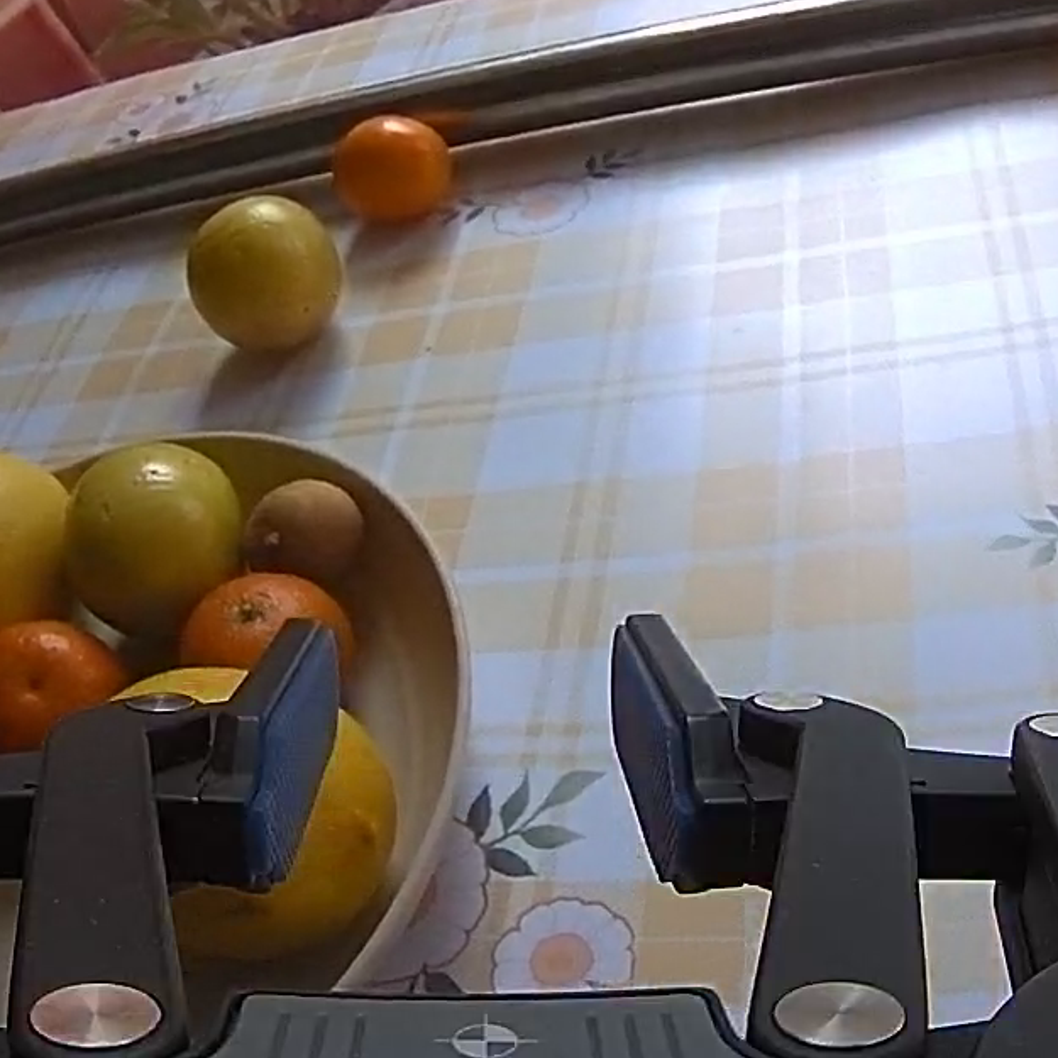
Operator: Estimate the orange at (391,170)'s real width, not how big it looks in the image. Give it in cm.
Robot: 3.8cm
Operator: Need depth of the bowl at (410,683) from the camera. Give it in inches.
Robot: 10.2in
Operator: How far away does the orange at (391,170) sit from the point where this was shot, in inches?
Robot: 15.9in
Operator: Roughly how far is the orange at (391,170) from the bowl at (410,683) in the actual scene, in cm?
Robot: 19.4cm
